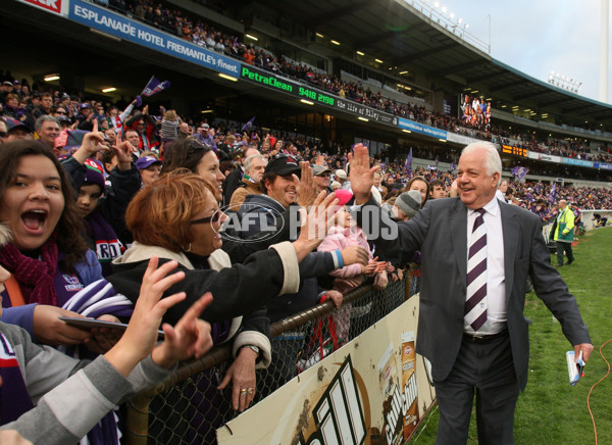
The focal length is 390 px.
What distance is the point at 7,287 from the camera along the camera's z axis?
4.86 feet

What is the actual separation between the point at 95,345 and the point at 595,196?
56984mm

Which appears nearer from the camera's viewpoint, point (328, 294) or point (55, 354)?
point (55, 354)

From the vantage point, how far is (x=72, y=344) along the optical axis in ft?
4.21

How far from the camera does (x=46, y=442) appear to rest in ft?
3.12

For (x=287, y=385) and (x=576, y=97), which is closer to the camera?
(x=287, y=385)

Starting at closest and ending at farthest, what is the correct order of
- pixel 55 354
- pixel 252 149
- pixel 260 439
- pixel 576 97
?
pixel 55 354 < pixel 260 439 < pixel 252 149 < pixel 576 97

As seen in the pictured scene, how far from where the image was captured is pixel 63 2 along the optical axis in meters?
12.2

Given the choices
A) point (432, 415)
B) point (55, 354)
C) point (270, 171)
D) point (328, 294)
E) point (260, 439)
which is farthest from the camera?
point (432, 415)

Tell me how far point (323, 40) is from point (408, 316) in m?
31.5

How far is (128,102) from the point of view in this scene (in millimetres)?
19828

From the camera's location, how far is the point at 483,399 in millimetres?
2562

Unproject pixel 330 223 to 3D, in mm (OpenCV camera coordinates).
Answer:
(112, 2, 1755)

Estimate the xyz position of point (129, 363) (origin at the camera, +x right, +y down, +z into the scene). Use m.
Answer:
(-0.47, 0.38, 1.04)

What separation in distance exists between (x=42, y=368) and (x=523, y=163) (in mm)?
57234

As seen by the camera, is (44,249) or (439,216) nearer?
(44,249)

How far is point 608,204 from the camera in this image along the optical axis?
45.2 m

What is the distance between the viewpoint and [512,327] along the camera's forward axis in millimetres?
2469

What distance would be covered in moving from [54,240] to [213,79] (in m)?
19.3

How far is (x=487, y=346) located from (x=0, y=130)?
195 inches

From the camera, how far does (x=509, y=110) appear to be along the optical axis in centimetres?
5166

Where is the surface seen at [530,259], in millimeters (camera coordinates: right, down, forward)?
(1501, 248, 2609)

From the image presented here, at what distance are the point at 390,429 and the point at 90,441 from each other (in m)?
2.38
